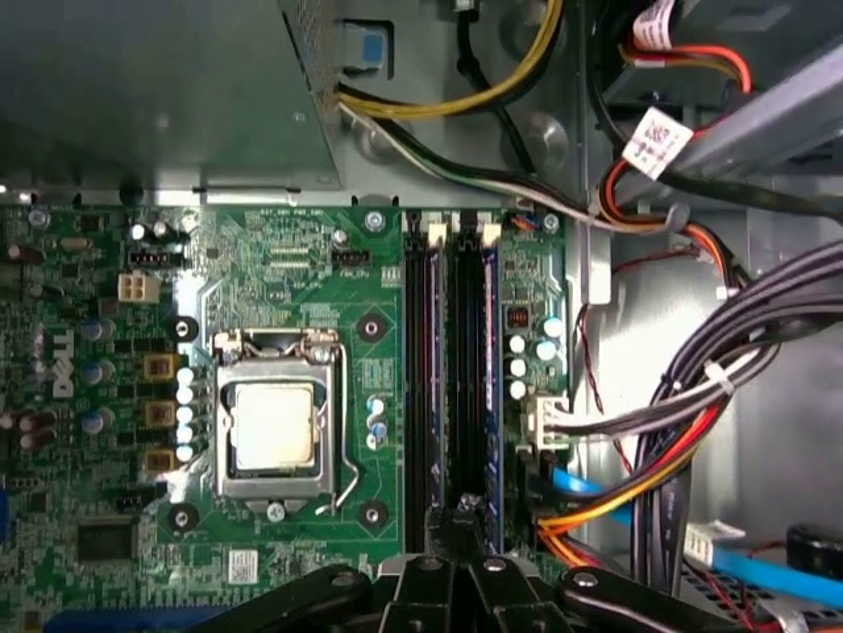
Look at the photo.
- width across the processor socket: 0.03 meters
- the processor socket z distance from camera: 0.20 meters
